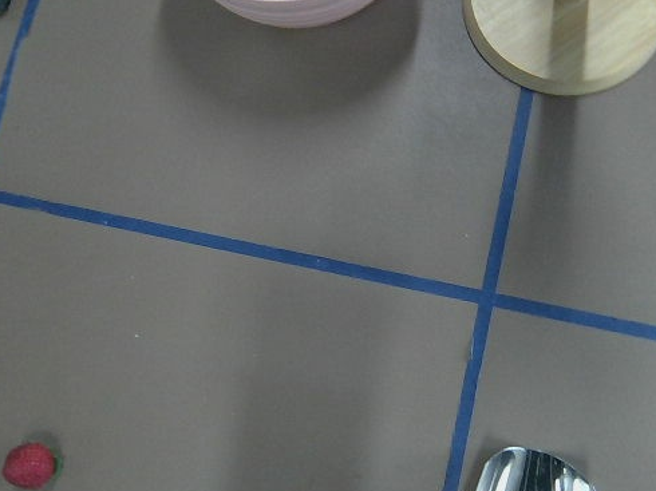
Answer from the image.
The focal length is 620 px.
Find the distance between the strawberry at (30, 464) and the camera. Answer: Approximately 421 millimetres.
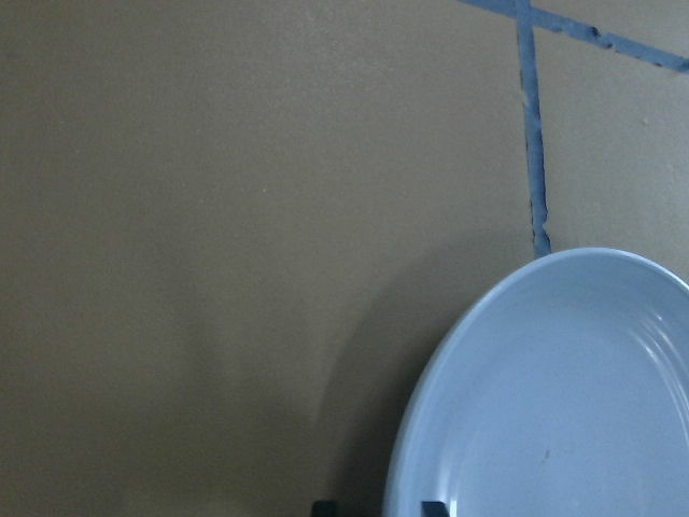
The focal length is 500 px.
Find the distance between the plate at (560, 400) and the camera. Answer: Approximately 217 millimetres.
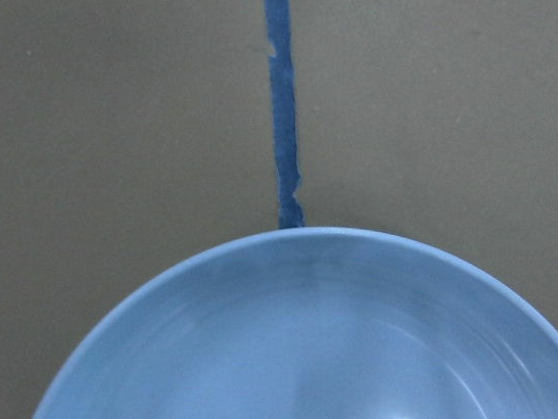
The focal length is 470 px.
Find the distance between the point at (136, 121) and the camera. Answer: Approximately 184 millimetres.
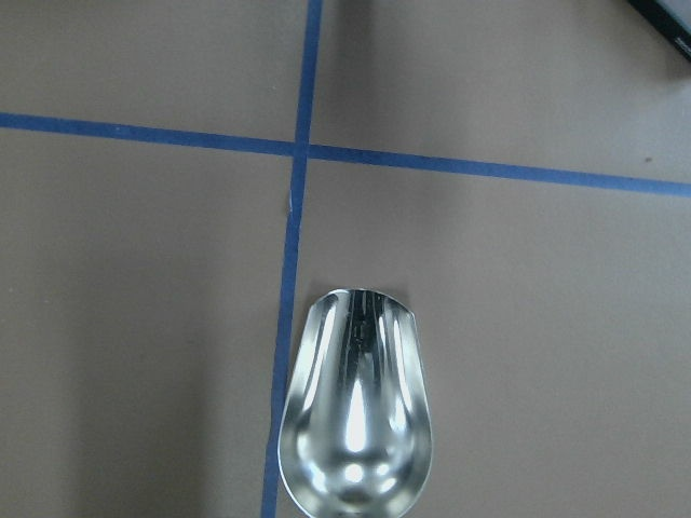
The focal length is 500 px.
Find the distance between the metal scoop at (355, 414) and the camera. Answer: Approximately 326 millimetres.
